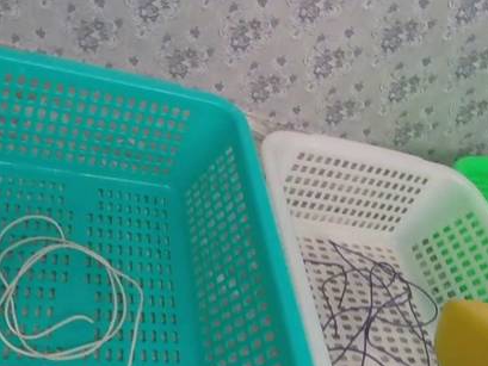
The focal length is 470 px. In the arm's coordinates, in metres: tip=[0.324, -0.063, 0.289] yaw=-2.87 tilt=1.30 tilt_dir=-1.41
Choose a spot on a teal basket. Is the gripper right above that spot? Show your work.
Teal basket: at (143, 165)
Where the gripper would land: below the picture
Offset right in the picture ≈ 0.032 m
Offset up in the picture ≈ 0.286 m
Picture right, in the arm's axes = (cos(yaw), sin(yaw)) = (cos(-2.87), sin(-2.87)) = (-0.963, -0.268)
Picture up, in the arm's axes = (-sin(yaw), cos(yaw)) = (0.268, -0.963)
Move = offset right * picture right + offset up * picture up = 0.032 * (-0.963, -0.268) + 0.286 * (0.268, -0.963) = (0.046, -0.284) m
Target = tip + move = (0.324, -0.063) + (0.046, -0.284) = (0.370, -0.347) m
Length of the move = sqrt(0.046^2 + (-0.284)^2) = 0.288 m
Lined up (within 0.02 m)? 0.288 >= 0.02, so no
